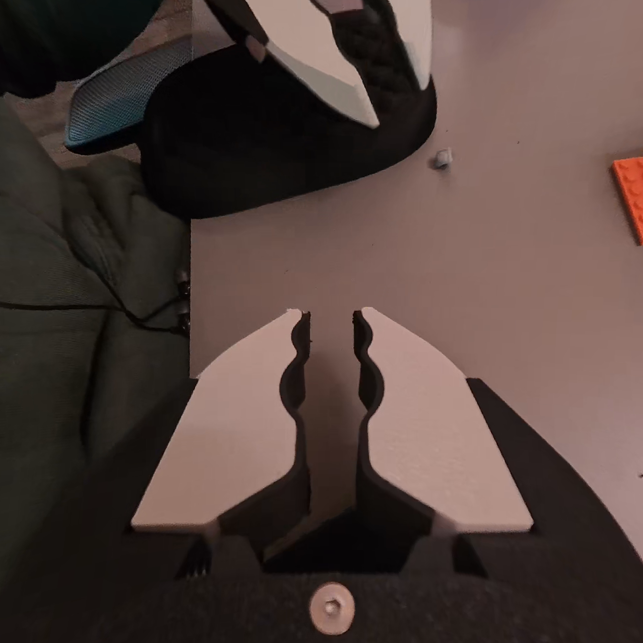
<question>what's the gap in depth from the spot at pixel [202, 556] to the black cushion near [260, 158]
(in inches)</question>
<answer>6.3 in.</answer>
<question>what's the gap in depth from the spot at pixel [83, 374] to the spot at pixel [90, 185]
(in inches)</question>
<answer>2.4 in.</answer>
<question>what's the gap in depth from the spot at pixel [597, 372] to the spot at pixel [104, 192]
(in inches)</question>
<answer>2.5 in.</answer>
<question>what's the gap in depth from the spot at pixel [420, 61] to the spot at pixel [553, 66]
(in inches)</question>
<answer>2.5 in.</answer>
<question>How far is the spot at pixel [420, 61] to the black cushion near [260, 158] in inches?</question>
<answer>3.8 in.</answer>
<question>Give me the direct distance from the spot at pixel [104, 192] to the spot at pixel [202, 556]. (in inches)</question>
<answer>8.6 in.</answer>
